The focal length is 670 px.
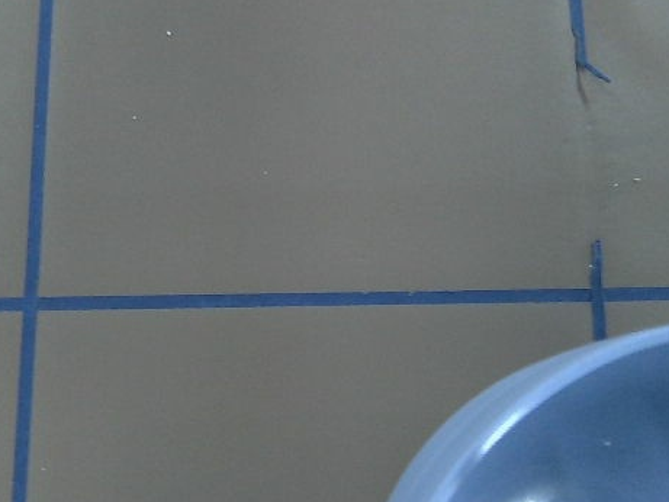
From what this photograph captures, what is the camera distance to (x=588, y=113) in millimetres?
511

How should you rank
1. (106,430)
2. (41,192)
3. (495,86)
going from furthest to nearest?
1. (495,86)
2. (41,192)
3. (106,430)

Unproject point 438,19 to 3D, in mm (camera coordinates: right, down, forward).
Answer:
(78, -173, 519)

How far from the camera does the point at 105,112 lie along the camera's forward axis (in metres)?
0.49

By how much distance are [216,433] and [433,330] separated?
16.7 cm

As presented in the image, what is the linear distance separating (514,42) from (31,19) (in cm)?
36.2

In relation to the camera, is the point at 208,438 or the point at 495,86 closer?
the point at 208,438

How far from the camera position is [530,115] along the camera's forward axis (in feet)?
1.67

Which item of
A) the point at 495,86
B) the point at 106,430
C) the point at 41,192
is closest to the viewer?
the point at 106,430

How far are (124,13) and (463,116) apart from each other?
26.4 centimetres

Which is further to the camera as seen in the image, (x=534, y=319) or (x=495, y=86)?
(x=495, y=86)

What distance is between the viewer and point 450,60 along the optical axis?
0.51 m

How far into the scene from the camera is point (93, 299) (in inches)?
18.36

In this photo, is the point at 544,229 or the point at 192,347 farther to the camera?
the point at 544,229

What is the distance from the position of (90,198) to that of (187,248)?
0.08 meters

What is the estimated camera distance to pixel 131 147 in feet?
1.60

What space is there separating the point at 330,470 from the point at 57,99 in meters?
0.33

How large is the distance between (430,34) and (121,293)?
0.30 metres

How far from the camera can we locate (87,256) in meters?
0.47

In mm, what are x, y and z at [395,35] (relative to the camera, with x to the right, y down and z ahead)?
(45, -161, 515)

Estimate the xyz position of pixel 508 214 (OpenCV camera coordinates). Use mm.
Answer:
(125, -26, 495)

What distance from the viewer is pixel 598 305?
1.593 feet

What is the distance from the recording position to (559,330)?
48.0 cm
